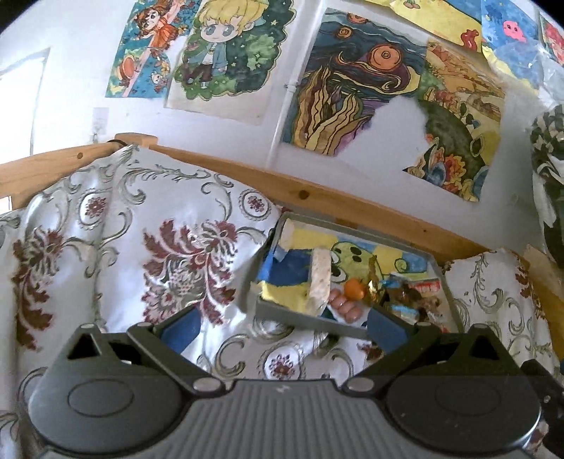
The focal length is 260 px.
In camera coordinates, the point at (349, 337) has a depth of 0.352 m.
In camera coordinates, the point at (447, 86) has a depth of 0.451 m.
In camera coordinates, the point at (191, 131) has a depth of 0.567 m.
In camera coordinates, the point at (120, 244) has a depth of 0.283 m.
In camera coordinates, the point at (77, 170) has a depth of 0.321 m.
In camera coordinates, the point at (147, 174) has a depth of 0.372 m.
